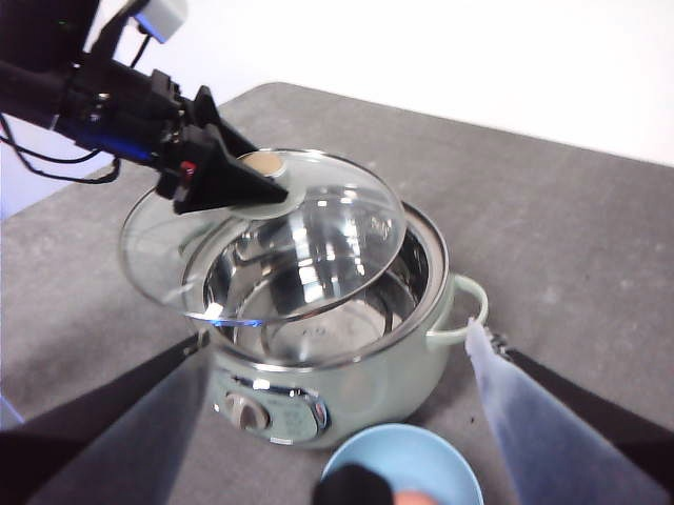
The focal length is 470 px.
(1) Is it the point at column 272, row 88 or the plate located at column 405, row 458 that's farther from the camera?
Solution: The point at column 272, row 88.
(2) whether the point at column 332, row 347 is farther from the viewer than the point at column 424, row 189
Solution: No.
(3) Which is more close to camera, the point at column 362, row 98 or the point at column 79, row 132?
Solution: The point at column 79, row 132.
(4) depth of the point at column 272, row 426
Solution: About 37.2 centimetres.
